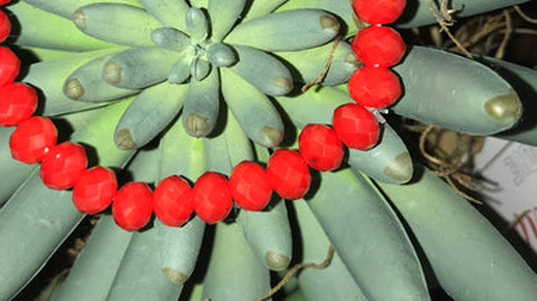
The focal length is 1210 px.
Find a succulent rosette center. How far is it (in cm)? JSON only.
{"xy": [199, 37], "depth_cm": 20.1}
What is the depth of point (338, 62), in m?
0.201
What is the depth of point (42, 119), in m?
0.205
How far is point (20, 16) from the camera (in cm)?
20.8
